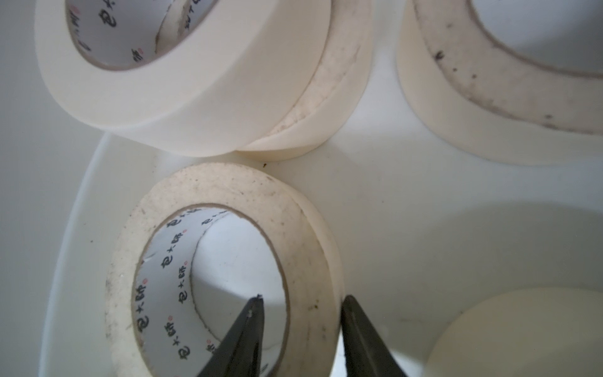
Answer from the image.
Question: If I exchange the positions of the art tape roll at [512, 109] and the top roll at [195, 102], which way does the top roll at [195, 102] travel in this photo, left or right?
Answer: right

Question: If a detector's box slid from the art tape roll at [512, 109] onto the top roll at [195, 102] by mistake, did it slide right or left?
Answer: left

